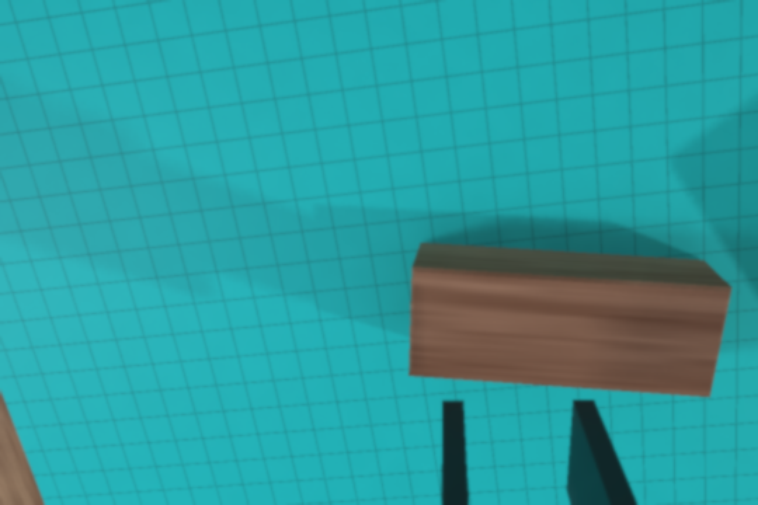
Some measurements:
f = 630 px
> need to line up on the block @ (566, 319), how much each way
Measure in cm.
Right: 1.4 centimetres, up: 1.6 centimetres.
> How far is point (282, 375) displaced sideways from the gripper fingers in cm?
Left: 6.2 centimetres.
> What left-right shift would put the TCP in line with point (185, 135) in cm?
Left: 8.2 centimetres.
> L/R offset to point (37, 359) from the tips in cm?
Left: 13.6 centimetres.
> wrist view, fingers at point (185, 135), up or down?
Up.
